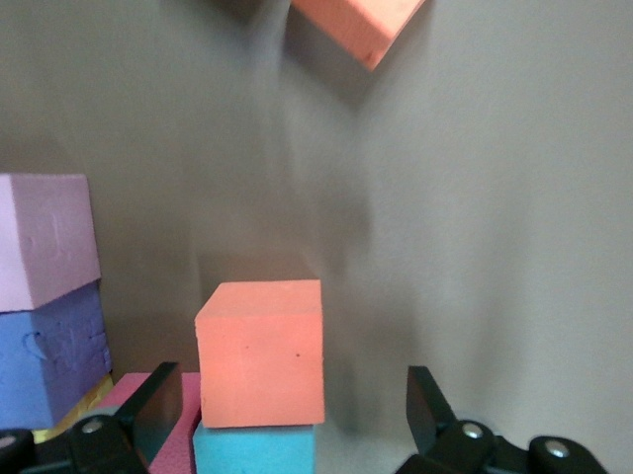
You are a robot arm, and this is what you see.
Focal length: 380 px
I need to know whether the lilac block near <45, 238> is less than 8 centimetres from the hand's fingertips.
No.
How far do the fingertips need to slide left or right to match up with the orange block near <263, 350>? Use centimeters.
Left 1.6 centimetres.
I need to point straight at the blue block near <48, 356>. How much left/right, how much up/down? Use centimeters.
Left 12.5 centimetres / up 0.2 centimetres.
Please tell me the depth of the orange block near <263, 350> as seen from the camera. Use centimeters.
18.1 centimetres.
How far should I advance the hand so its fingertips are level with the blue block near <48, 356>? Use centimeters.
2.6 centimetres.
